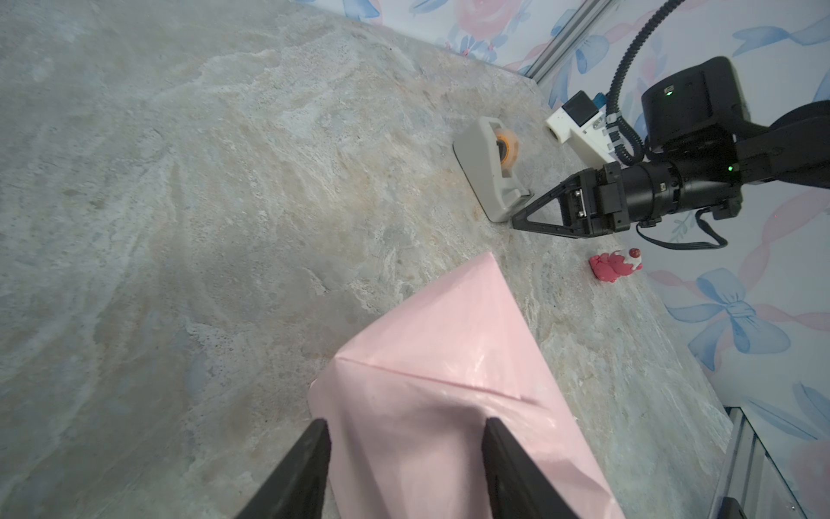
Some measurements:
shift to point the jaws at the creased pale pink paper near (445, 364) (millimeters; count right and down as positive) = (14, -13)
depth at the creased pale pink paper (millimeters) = 102
